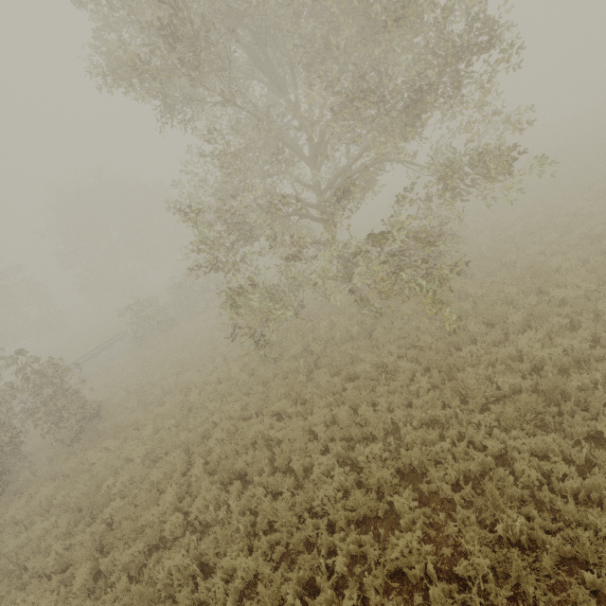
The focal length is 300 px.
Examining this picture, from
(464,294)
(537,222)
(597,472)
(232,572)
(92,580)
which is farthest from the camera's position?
(537,222)

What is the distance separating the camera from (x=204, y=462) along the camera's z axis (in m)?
9.27

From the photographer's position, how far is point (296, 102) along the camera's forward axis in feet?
33.7

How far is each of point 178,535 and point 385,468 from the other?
533cm

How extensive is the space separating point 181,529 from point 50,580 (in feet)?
11.9

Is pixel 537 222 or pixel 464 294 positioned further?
pixel 537 222

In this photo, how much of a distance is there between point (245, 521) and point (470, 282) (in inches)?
416

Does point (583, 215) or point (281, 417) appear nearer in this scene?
point (281, 417)

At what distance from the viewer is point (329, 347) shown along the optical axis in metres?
11.0

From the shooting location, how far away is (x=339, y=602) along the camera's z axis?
16.4 feet

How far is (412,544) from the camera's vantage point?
16.4 feet

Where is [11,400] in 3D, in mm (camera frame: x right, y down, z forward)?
(-10818, 3606, 11258)

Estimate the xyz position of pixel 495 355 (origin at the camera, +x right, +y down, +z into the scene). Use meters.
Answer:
(5.17, 1.41, 8.13)

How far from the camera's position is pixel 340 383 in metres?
9.66

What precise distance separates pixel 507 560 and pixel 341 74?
11.7 m

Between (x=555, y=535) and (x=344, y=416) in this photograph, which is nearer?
(x=555, y=535)

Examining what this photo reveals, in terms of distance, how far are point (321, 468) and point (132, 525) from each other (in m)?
5.02

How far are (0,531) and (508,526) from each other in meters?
14.7

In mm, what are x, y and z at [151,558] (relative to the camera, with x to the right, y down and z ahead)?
(-3603, 6050, 7184)

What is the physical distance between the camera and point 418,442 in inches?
271

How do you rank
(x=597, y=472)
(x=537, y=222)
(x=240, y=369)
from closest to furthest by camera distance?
(x=597, y=472) → (x=240, y=369) → (x=537, y=222)

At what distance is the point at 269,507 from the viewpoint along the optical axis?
22.3ft
